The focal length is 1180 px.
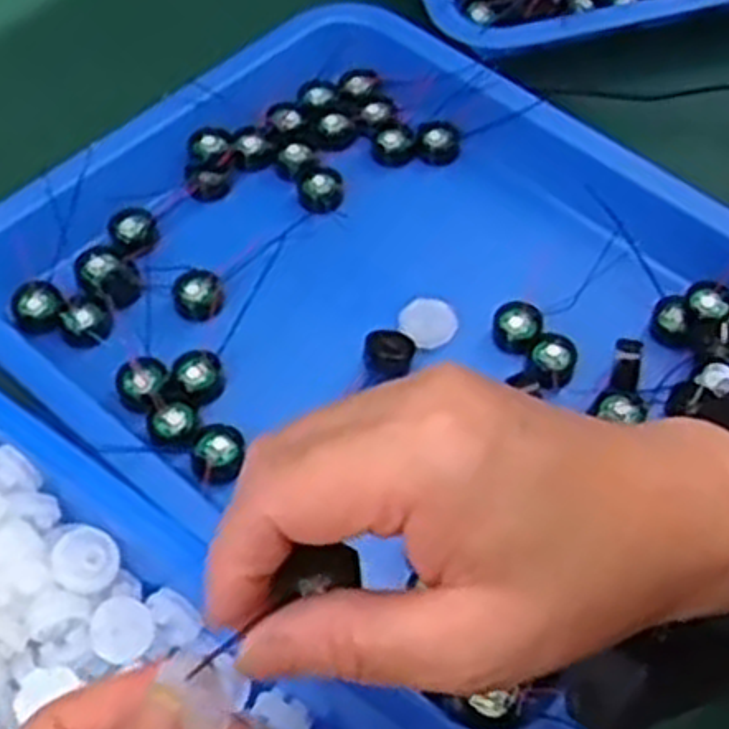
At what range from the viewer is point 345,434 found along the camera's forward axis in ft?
0.874

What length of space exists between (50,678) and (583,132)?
324mm

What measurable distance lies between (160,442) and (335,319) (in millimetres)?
91

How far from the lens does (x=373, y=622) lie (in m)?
0.271

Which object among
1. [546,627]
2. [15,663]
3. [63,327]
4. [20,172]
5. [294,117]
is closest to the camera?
[546,627]

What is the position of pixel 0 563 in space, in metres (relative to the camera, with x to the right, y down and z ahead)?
(-0.118, 0.065, 0.396)

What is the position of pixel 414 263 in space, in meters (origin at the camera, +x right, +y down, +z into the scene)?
(0.023, -0.045, 0.521)

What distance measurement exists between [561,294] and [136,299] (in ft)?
0.601

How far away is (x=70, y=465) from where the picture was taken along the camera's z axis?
408mm

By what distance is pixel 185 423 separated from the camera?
1.561 ft

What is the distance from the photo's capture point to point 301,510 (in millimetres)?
263

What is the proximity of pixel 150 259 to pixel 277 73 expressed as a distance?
0.122 metres

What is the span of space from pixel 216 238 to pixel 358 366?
0.100 meters

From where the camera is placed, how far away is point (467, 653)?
0.265 metres

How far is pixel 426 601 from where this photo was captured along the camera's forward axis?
26.9cm

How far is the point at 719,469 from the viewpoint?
11.52 inches

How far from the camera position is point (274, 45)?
0.581 meters

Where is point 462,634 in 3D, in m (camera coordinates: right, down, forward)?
(0.022, 0.060, 0.264)

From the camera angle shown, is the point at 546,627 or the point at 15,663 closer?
the point at 546,627

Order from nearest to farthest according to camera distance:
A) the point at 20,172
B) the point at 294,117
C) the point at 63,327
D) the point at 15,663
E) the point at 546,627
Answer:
the point at 546,627 < the point at 15,663 < the point at 63,327 < the point at 294,117 < the point at 20,172

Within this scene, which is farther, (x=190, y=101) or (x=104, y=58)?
(x=104, y=58)

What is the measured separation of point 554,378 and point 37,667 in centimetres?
22.4

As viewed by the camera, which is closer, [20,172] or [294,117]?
[294,117]
